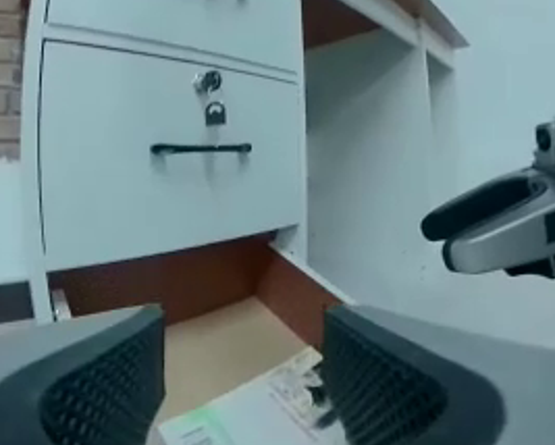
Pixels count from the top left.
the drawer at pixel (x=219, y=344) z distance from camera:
395 mm
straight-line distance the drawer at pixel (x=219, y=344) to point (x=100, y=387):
346 mm
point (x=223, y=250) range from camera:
411 mm
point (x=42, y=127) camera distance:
194 mm
